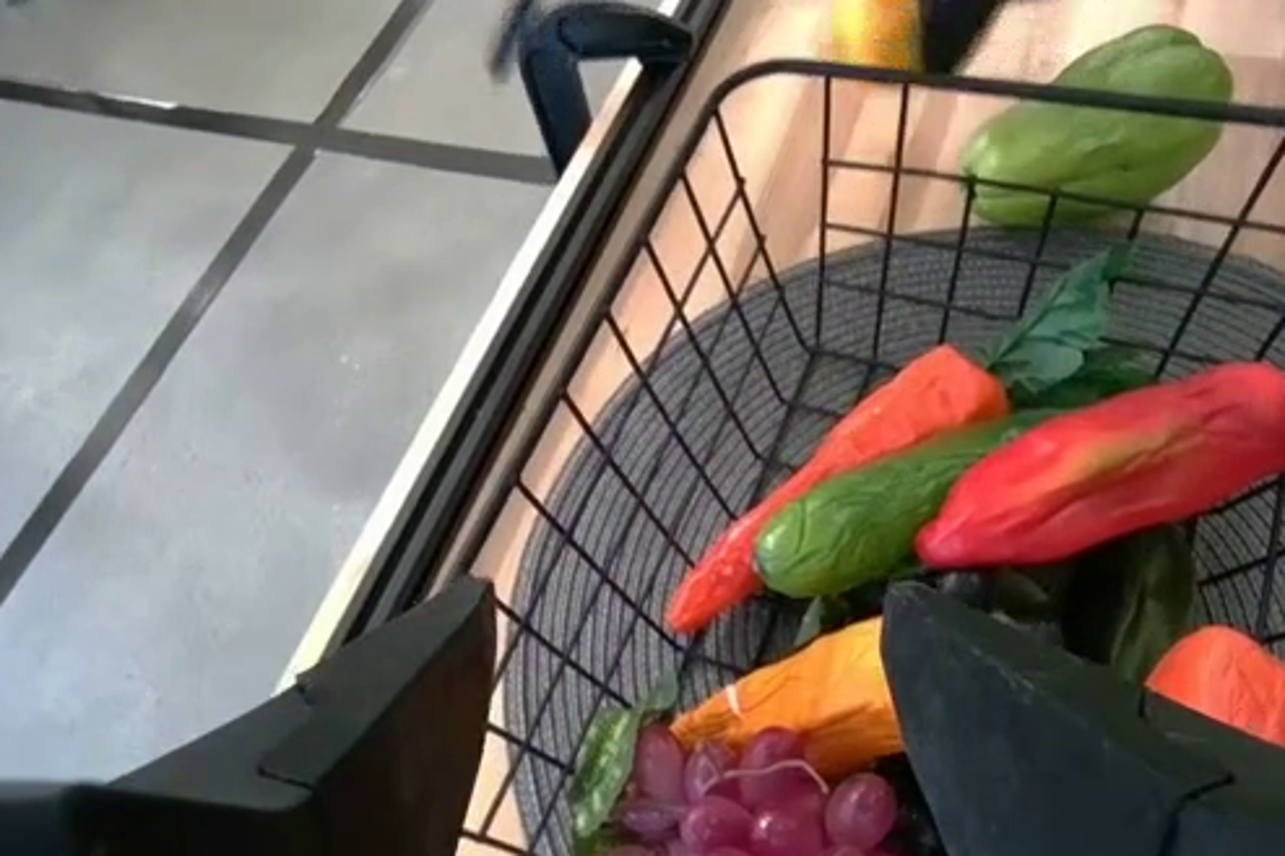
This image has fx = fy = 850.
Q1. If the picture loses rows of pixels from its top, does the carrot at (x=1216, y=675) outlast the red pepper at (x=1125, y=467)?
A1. Yes.

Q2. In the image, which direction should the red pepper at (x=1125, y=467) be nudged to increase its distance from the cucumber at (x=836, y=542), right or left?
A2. Right.

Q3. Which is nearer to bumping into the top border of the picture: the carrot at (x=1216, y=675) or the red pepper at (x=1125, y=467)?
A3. The red pepper.

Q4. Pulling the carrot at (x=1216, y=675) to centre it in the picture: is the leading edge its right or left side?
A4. Left.

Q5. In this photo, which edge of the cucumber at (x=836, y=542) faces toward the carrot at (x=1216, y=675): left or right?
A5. Right.

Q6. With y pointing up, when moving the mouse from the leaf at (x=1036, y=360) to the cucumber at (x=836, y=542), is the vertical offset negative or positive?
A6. Negative.

